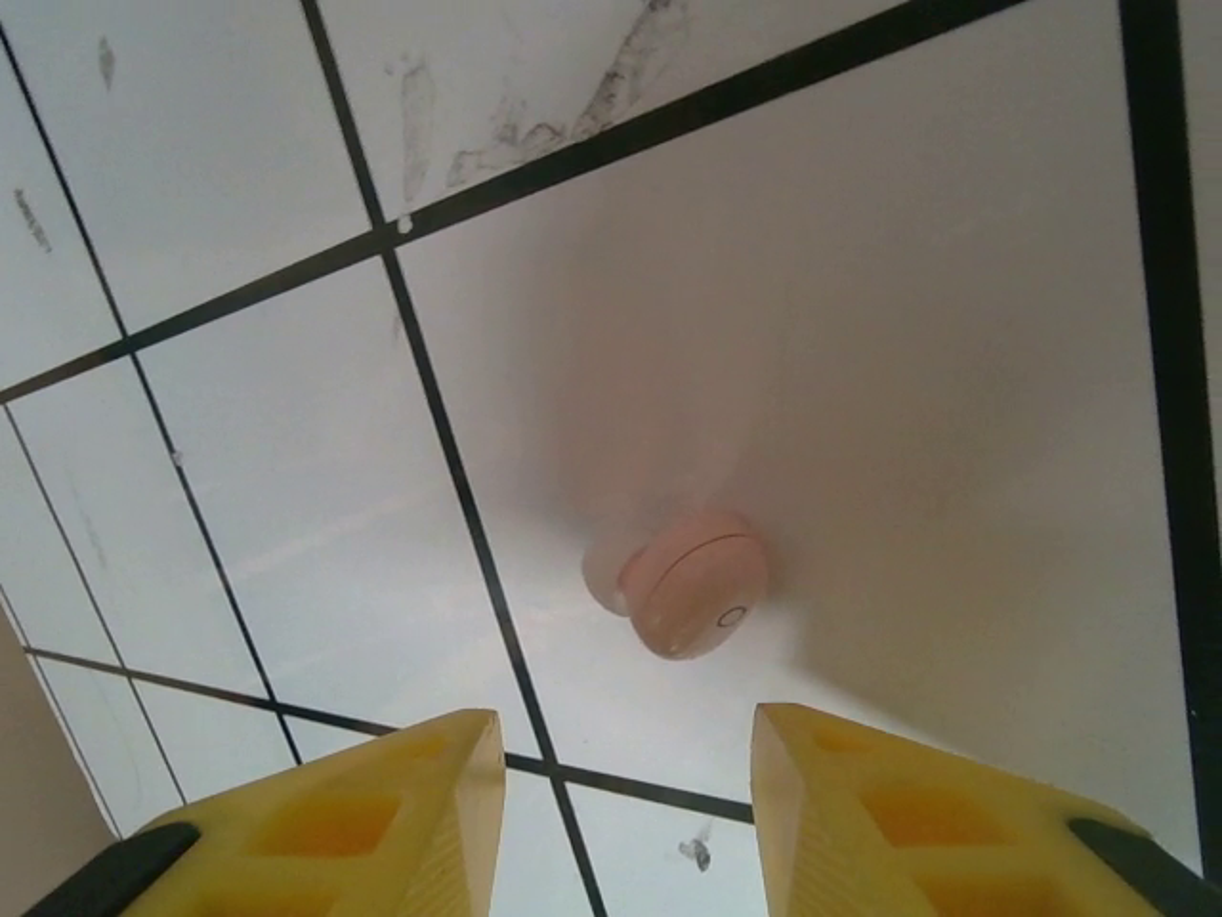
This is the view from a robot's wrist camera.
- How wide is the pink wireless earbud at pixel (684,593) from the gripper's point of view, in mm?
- 20 mm
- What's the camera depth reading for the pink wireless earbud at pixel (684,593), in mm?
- 97 mm
